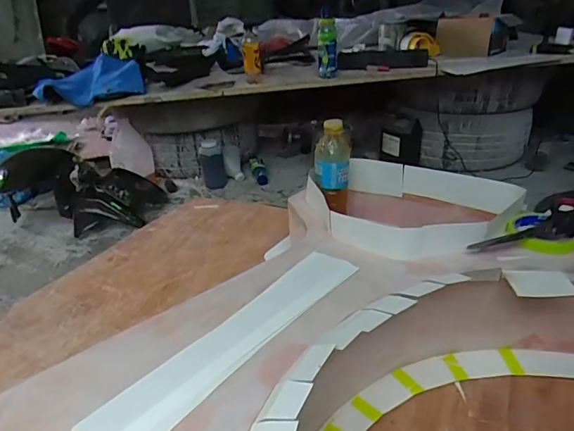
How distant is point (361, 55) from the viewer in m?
1.505

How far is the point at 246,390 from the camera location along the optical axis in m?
0.408

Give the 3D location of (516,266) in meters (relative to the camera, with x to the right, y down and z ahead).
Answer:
(0.303, 0.067, 0.570)

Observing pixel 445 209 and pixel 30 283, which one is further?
pixel 30 283

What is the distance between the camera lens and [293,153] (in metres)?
2.079

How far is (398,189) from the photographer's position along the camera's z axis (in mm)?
794

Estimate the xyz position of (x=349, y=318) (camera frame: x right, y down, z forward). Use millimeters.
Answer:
(73, 119, 499)

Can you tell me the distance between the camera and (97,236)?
4.794ft

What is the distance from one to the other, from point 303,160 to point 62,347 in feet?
4.885

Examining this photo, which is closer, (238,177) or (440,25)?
(440,25)

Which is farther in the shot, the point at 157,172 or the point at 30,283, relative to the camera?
the point at 157,172

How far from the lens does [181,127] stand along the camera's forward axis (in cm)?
183.1

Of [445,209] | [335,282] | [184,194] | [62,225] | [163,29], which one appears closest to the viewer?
[335,282]

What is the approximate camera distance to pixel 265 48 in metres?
2.229

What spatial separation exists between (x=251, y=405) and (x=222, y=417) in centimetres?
2.8

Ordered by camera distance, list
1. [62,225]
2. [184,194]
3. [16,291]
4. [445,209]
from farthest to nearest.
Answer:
[184,194] → [62,225] → [16,291] → [445,209]

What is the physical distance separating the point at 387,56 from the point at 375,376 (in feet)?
4.011

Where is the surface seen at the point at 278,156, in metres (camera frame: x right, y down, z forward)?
(-0.042, -0.280, 2.060)

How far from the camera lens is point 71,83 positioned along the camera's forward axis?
1.533 m

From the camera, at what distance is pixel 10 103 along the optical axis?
147.8 centimetres

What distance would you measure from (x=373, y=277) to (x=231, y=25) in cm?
193.0

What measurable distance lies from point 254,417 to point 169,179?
1600 mm

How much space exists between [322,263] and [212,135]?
135.2 cm
